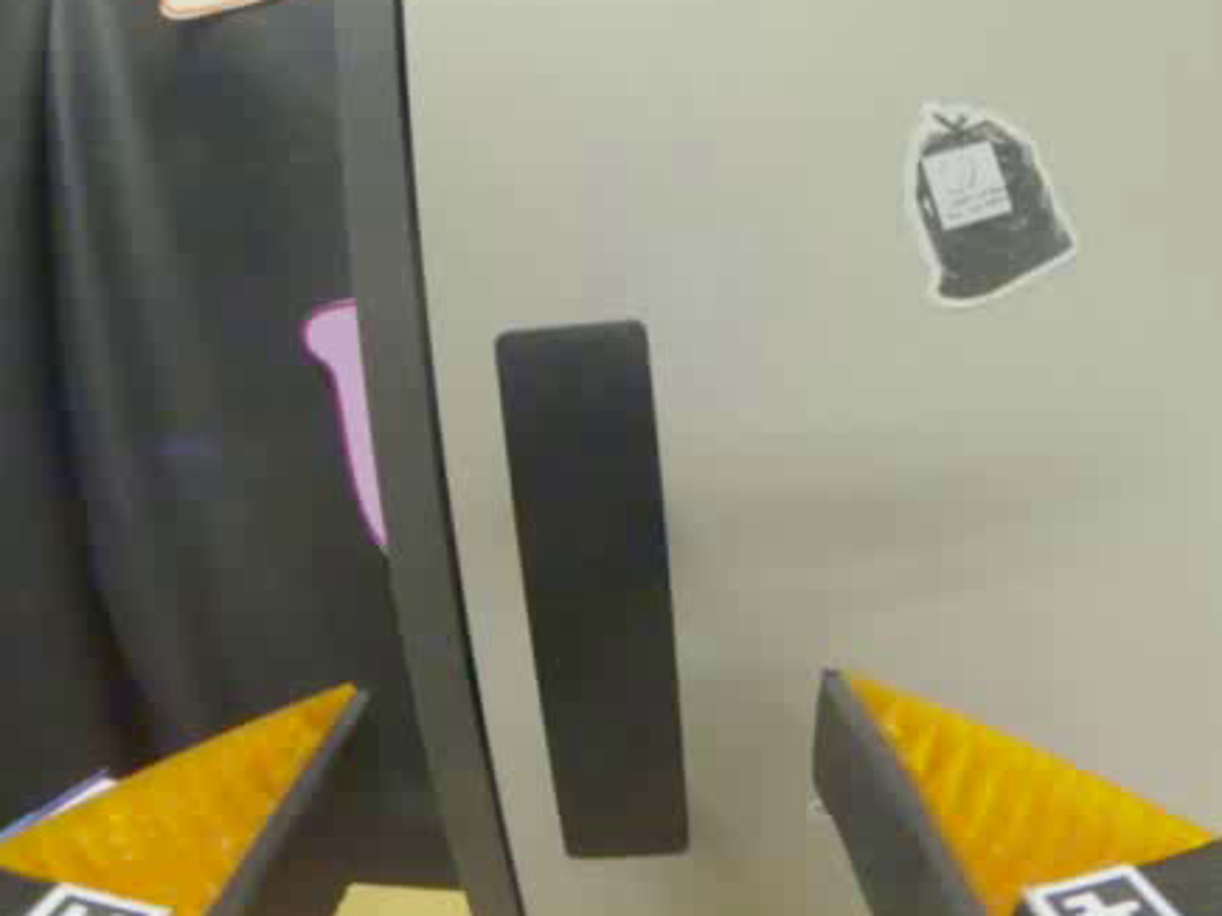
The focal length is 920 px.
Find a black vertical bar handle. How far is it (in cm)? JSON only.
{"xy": [574, 377], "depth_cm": 21.2}
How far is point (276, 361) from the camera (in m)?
0.742
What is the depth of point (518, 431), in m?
0.212
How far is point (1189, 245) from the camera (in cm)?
20.1
